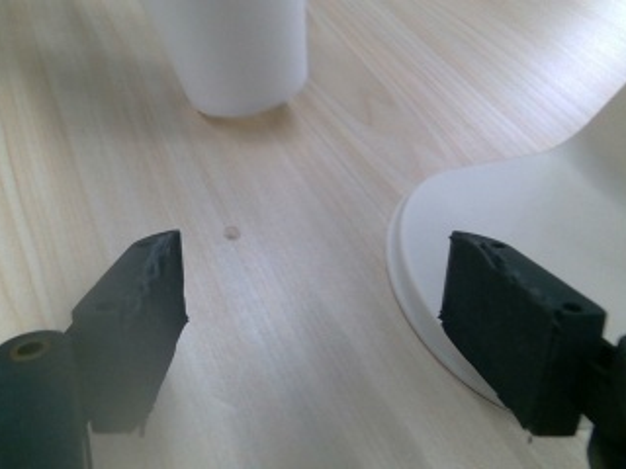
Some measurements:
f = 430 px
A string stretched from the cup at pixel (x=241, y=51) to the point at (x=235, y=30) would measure 1 centimeter.
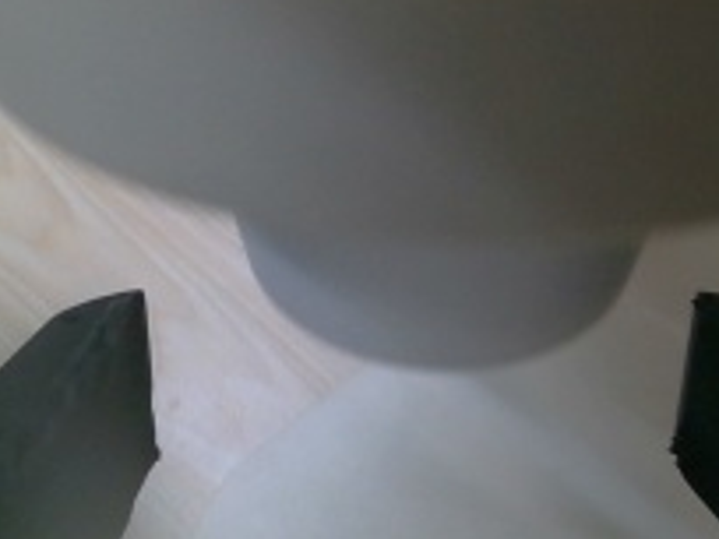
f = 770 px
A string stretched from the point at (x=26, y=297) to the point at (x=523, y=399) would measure 18 centimeters.
